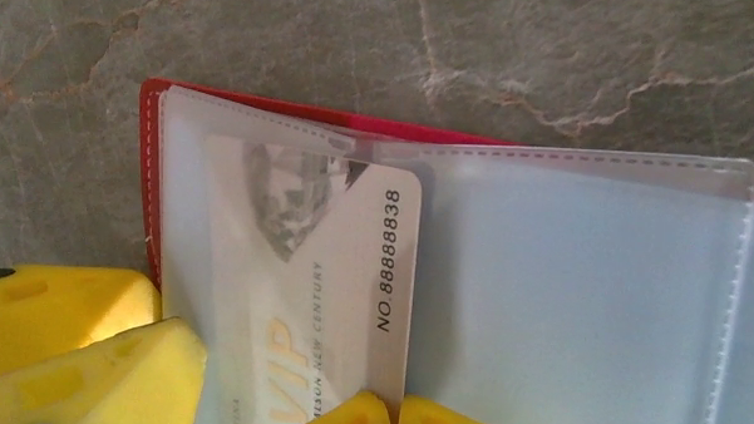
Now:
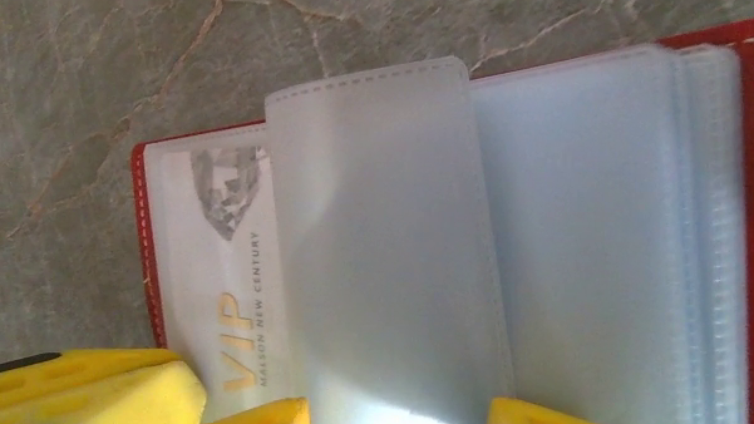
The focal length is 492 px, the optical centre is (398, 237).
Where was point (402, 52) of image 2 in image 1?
[540, 38]
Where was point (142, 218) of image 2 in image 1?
[155, 159]
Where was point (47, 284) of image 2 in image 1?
[20, 185]
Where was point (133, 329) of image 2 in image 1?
[128, 263]
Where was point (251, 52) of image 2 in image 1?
out of view
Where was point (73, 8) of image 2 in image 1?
out of view
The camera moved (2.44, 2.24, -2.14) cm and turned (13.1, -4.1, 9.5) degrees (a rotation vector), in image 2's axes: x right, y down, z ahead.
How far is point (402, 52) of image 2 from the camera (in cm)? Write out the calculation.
In image 1: (540, 38)
Lens distortion: small
Corrected for the turn = (540, 38) rotated by (-13.1, 4.1, -9.5) degrees = (543, 135)
Disparity in x = 543 - 402 = 141 px
Pixels from centre = 543 - 398 = 145 px
Depth = (focal length * move right - pixels from centre * move ahead) / disparity = (492 * 2.44 - 145 * (-2.14)) / 141 = (1200.48 - (-310.3)) / 141 = 1510.78 / 141 = 10.7 cm
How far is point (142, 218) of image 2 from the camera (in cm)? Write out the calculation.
In image 1: (155, 159)
Lens distortion: small
Corrected for the turn = (155, 159) rotated by (-13.1, 4.1, -9.5) degrees = (198, 309)
Disparity in y = 309 - 218 = 91 px
Pixels from centre = 309 - 237 = 72 px
Depth = (focal length * move down - pixels from centre * move ahead) / disparity = (492 * 2.24 - 72 * (-2.14)) / 91 = (1102.08 - (-154.08)) / 91 = 1256.16 / 91 = 13.8 cm
